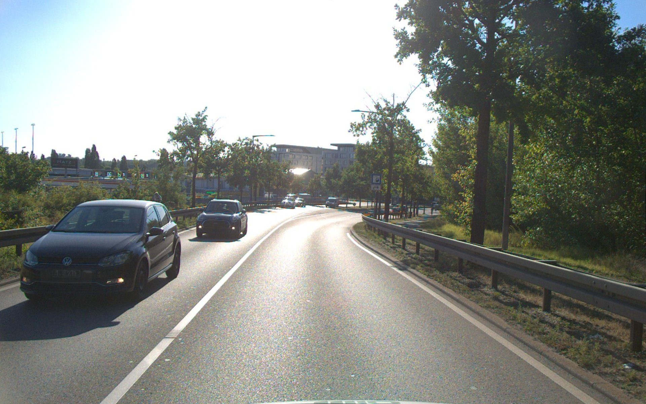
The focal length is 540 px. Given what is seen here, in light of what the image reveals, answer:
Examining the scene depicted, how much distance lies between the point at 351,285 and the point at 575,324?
417cm

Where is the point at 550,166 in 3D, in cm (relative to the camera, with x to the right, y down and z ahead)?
(748, -103, 1825)

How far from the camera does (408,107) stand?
24.0 m

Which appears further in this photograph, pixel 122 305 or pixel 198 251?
pixel 198 251

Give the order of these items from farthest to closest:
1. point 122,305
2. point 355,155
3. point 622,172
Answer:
point 355,155 > point 622,172 > point 122,305

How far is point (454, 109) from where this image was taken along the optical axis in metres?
13.0

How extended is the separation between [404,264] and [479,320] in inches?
232

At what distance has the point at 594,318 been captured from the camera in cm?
706

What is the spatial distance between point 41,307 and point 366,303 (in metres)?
4.63

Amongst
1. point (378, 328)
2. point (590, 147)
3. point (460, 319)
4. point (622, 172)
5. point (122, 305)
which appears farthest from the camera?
point (590, 147)

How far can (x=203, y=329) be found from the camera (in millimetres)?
6498

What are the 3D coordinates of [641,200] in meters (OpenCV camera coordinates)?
(9.33, 0.05, 16.19)

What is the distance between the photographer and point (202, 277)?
10.8 meters

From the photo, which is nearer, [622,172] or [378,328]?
[378,328]

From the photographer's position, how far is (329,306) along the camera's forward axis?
790cm

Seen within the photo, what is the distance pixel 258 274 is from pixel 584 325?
6.43m

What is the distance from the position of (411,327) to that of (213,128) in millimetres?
32553

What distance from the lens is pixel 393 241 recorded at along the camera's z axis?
1939cm

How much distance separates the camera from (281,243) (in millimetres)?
18872

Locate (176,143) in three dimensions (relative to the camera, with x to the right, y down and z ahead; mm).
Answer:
(-9710, -3367, 34770)

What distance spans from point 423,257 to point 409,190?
187 ft

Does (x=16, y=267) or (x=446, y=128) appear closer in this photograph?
(x=16, y=267)

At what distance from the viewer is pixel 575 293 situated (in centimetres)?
623
